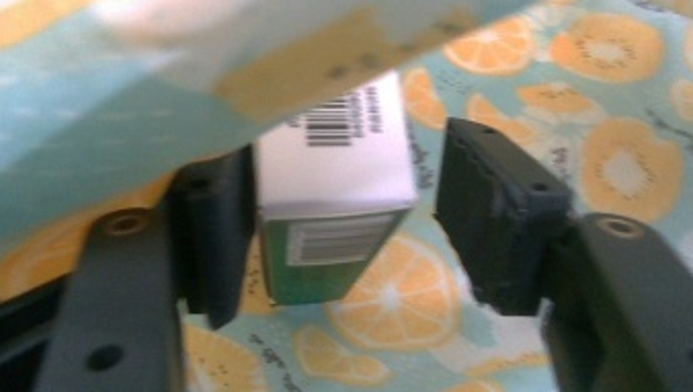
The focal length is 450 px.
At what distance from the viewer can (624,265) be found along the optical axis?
7.1cm

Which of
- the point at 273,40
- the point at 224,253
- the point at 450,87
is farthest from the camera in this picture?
the point at 450,87

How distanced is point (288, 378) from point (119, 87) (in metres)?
0.12

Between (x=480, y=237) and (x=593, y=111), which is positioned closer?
(x=480, y=237)

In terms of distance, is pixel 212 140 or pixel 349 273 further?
pixel 349 273

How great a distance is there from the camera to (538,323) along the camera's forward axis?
16.7cm

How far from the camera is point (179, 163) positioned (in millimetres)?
70

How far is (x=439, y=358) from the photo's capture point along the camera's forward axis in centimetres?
15.5

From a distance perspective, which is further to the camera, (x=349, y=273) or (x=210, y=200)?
(x=349, y=273)

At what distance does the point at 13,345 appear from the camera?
6.4 centimetres

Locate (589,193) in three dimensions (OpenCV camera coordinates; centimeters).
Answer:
(10.2, -0.1, 19.5)

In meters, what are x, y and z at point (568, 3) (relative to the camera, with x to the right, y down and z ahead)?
(0.113, -0.099, 0.234)

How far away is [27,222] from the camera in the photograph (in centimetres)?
6.8

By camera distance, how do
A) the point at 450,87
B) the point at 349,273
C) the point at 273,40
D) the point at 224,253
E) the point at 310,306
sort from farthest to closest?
1. the point at 450,87
2. the point at 310,306
3. the point at 349,273
4. the point at 224,253
5. the point at 273,40

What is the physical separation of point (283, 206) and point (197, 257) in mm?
19

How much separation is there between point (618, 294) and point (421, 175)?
0.407ft

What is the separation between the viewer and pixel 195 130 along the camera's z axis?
6.3cm

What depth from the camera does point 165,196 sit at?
0.08 m

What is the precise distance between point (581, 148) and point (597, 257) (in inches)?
5.76

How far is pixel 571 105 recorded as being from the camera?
0.21 m

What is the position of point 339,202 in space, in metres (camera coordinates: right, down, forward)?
(-0.002, 0.001, 0.091)
